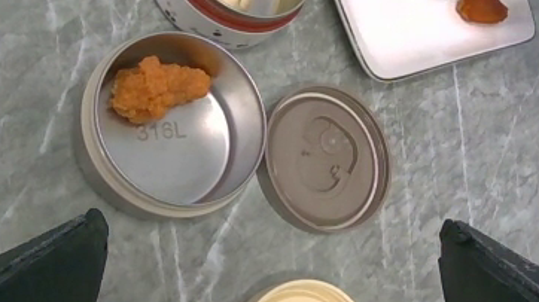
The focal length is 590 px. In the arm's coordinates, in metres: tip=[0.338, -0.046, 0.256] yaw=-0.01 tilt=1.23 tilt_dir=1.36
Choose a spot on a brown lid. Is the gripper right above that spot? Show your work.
Brown lid: at (328, 153)
Going straight down, the gripper lands at: (84, 289)
Gap right in the image ≈ 0.172 m
Gap up in the image ≈ 0.115 m
Image right, in the arm's axes = (cos(yaw), sin(yaw)) = (cos(-0.01), sin(-0.01)) = (1.000, -0.010)
Image up, in the arm's axes = (-sin(yaw), cos(yaw)) = (0.010, 1.000)
Move = gap right × image right + gap up × image up = 0.172 × (1.000, -0.010) + 0.115 × (0.010, 1.000) = (0.173, 0.113) m
New position = tip + move = (0.338, -0.046) + (0.173, 0.113) = (0.511, 0.067) m
Distance to move = √(0.173² + 0.113²) = 0.207 m
Lined up (within 0.02 m)? 0.207 ≥ 0.02, so no
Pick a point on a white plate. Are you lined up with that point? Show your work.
White plate: at (407, 30)
Going straight down, the gripper lands at: (84, 289)
Gap right in the image ≈ 0.253 m
Gap up in the image ≈ 0.244 m
Image right, in the arm's axes = (cos(yaw), sin(yaw)) = (cos(-0.01), sin(-0.01)) = (1.000, -0.010)
Image up, in the arm's axes = (-sin(yaw), cos(yaw)) = (0.010, 1.000)
Move = gap right × image right + gap up × image up = 0.253 × (1.000, -0.010) + 0.244 × (0.010, 1.000) = (0.255, 0.241) m
New position = tip + move = (0.338, -0.046) + (0.255, 0.241) = (0.593, 0.195) m
Distance to move = √(0.255² + 0.241²) = 0.351 m
Lined up (within 0.02 m)? 0.351 ≥ 0.02, so no
